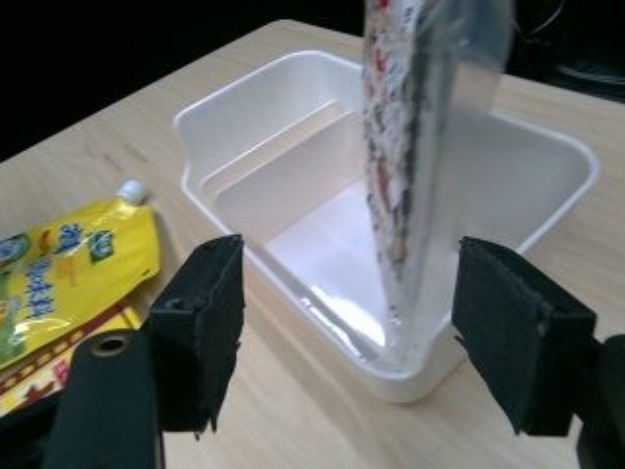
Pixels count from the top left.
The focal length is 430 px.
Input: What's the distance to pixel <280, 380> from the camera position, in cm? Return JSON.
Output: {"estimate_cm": 24.6}
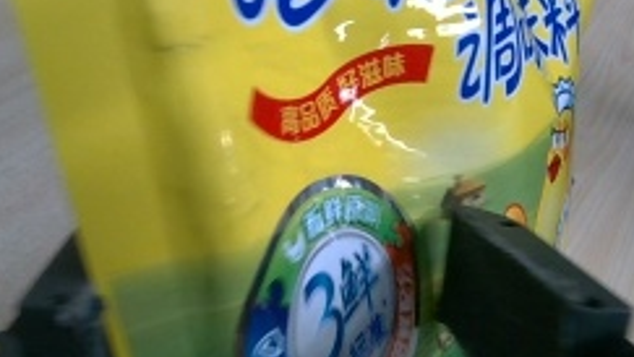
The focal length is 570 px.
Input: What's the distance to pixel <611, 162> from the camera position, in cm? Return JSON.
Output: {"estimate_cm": 31.1}
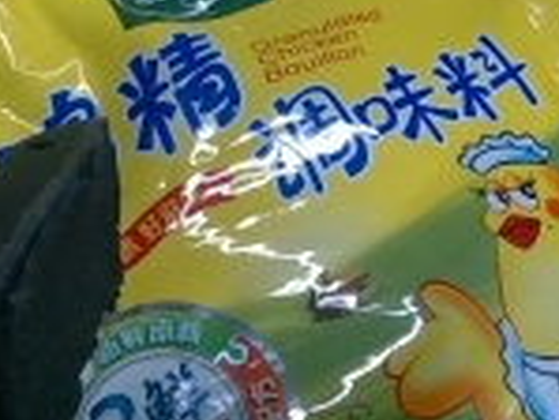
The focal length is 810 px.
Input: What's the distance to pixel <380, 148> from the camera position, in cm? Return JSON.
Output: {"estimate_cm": 14.5}
